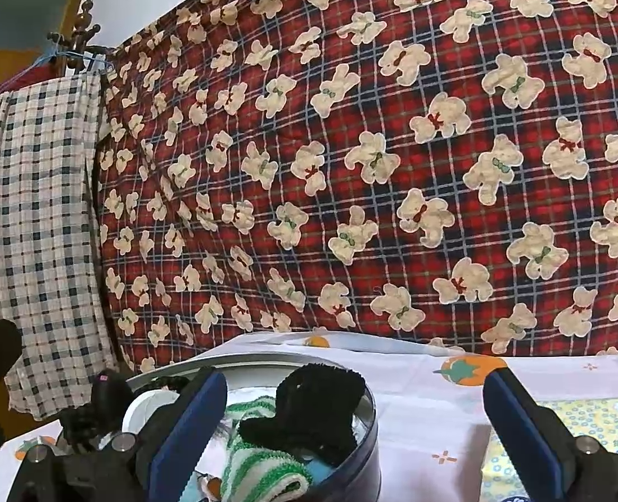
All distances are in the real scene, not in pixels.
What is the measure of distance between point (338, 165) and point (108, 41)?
1.041m

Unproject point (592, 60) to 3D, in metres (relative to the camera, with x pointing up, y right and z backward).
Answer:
(0.241, 0.326, -0.261)

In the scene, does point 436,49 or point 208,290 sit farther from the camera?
point 208,290

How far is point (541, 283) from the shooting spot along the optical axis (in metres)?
0.346

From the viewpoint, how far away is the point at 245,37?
1.808ft

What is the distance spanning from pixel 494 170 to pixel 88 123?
100.4 cm

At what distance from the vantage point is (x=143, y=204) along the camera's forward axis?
2.602 ft

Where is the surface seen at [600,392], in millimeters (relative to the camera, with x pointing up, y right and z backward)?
(-148, 306, -245)

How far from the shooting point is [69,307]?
2.550 ft

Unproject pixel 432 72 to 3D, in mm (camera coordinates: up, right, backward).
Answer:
(226, 146, -371)

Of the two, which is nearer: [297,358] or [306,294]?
[297,358]

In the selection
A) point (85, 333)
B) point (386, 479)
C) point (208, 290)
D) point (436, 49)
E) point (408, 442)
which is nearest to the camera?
point (386, 479)

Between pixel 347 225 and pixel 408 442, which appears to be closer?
pixel 408 442

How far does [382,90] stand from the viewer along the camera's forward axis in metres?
0.410

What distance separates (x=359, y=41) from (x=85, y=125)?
0.804 meters

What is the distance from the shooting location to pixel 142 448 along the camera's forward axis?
0.069 metres

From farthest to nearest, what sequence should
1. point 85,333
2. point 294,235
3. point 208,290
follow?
point 85,333 > point 208,290 > point 294,235

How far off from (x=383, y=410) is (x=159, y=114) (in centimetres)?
72.3

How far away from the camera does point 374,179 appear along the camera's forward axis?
438mm

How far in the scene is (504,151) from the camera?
0.346 m

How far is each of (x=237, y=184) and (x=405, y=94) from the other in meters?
0.308

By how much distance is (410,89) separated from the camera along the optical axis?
0.390 metres

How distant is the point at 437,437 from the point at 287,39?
601 millimetres
